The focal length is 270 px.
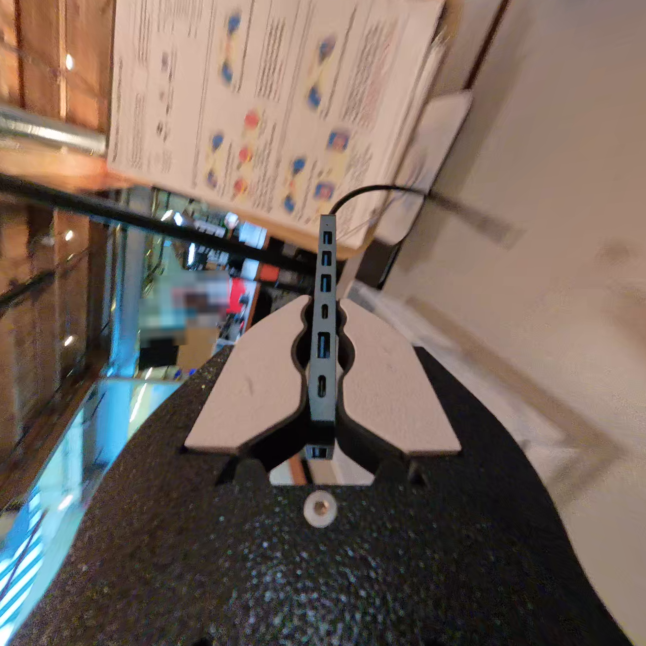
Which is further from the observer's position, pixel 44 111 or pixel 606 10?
pixel 44 111

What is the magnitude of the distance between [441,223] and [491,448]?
1.341ft

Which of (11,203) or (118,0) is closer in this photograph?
(118,0)

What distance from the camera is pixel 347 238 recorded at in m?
0.40

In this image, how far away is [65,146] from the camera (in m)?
3.26

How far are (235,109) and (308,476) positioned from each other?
2.377 feet

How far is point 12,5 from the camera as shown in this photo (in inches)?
121.85

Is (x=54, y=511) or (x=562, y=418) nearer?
(x=562, y=418)

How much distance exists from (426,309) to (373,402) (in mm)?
359

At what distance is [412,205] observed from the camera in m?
0.46

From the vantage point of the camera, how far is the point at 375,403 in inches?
2.89

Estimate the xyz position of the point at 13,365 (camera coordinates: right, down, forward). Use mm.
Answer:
(-4374, 602, 3832)

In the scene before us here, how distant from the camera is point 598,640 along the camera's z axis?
0.04 meters

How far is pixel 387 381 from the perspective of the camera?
3.17 inches

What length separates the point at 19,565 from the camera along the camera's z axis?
4122 mm

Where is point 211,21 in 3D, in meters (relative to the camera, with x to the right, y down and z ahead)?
(-0.144, -0.391, 0.352)

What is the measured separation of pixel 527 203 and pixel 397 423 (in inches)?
13.55
